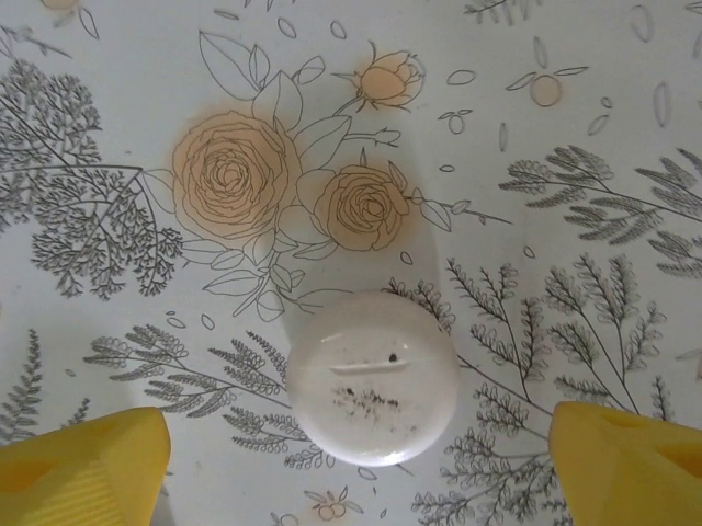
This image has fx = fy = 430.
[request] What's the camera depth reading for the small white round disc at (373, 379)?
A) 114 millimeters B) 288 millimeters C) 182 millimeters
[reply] A
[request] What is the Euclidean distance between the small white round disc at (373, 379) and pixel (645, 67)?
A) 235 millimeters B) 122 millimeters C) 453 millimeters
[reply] B
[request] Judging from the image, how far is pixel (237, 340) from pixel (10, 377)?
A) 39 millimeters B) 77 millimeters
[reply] B
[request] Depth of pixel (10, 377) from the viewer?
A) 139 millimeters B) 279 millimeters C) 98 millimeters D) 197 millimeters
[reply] A
